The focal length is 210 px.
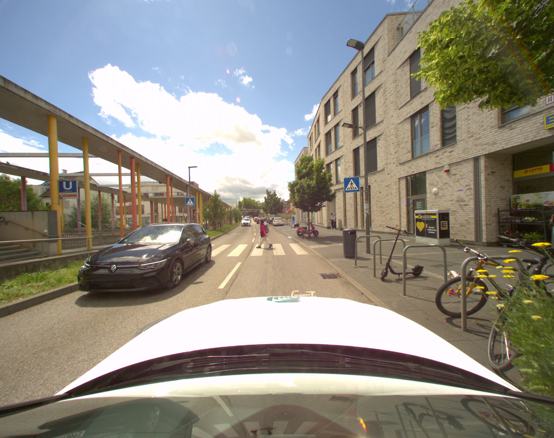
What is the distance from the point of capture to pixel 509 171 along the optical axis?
840 centimetres

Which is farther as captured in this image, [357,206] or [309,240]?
[357,206]

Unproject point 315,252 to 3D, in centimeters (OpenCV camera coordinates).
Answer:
(155, 150, 918)

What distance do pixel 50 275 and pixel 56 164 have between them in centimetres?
709

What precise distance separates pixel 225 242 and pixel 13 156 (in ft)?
52.4

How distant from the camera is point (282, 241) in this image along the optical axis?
1400 centimetres

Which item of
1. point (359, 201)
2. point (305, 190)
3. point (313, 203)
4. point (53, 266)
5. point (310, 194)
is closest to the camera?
point (53, 266)

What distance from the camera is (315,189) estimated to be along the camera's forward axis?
14.1 metres

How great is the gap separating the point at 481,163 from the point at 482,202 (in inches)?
61.4

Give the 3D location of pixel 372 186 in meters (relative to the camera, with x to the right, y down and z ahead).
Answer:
(6.97, -2.36, 15.77)

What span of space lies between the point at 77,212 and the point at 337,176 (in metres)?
53.8

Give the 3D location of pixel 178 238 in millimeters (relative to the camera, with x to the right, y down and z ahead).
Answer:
(-3025, 589, 6107)

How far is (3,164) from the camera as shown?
16228 millimetres

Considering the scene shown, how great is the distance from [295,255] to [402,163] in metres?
9.46

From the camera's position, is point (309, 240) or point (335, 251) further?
point (309, 240)

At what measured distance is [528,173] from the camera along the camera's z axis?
25.7ft

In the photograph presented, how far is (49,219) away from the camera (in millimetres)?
8811

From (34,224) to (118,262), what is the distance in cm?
858

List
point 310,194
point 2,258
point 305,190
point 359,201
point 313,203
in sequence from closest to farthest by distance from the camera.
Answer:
point 2,258
point 305,190
point 310,194
point 313,203
point 359,201

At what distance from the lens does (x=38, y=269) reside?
17.8 ft

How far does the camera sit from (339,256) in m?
7.76

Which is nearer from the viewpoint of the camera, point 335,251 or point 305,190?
point 335,251

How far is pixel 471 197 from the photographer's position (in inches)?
348
